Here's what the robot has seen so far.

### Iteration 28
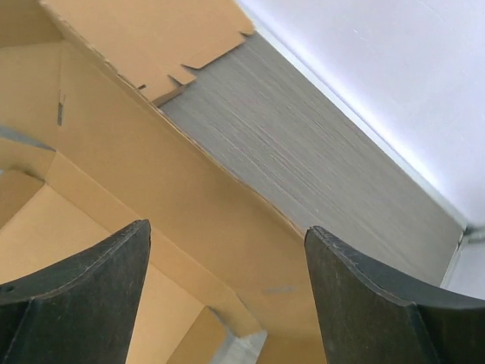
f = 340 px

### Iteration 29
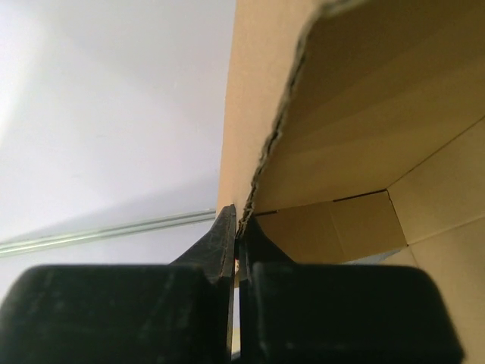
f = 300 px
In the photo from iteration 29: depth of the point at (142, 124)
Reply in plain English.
Roughly 67.9 cm.
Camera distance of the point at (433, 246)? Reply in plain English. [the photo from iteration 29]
About 24.9 cm from the camera.
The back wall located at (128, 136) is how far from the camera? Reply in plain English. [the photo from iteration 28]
Roughly 25.4 cm.
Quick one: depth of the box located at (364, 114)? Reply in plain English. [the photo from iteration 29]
Roughly 16.1 cm.
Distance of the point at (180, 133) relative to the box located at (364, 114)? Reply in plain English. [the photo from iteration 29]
My estimate is 60.8 cm.
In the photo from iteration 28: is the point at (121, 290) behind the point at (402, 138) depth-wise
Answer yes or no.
No
